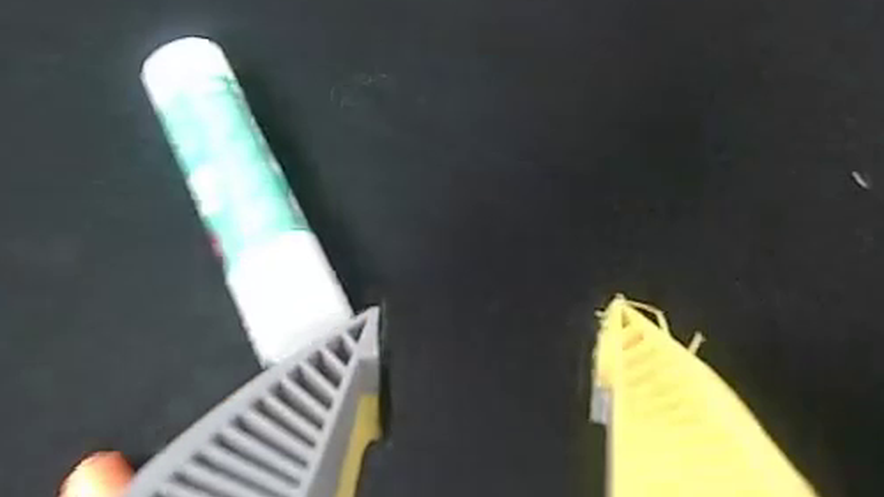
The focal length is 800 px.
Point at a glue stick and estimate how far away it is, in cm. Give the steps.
Pixel: (237, 198)
Opposite edges: (198, 213), (284, 174)
Apparent size = √((284 − 198)² + (213 − 174)²) = 94 px
Physical size ≈ 2.0 cm
Distance from the camera = focal length × physical size / apparent size = 800 × 2.0 / 94 = 17.0 cm
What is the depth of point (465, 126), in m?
0.192
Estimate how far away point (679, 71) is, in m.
0.188
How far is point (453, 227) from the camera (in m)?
0.183
